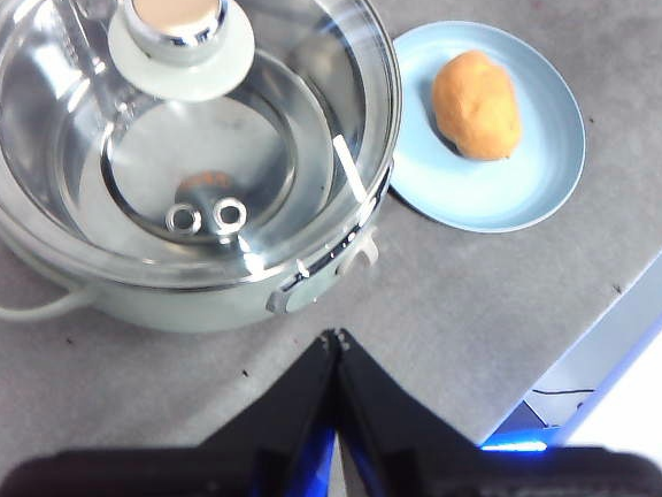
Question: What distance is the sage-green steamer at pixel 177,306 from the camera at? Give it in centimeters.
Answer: Depth: 28.3 cm.

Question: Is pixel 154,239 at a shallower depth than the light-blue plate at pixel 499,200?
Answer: yes

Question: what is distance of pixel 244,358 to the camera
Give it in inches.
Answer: 15.4 in, roughly.

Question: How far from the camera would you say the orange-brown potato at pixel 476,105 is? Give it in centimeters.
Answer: Depth: 41.6 cm.

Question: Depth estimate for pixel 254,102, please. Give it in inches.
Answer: Roughly 15.6 in from the viewpoint.

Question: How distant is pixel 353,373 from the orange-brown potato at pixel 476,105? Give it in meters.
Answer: I get 0.359 m.

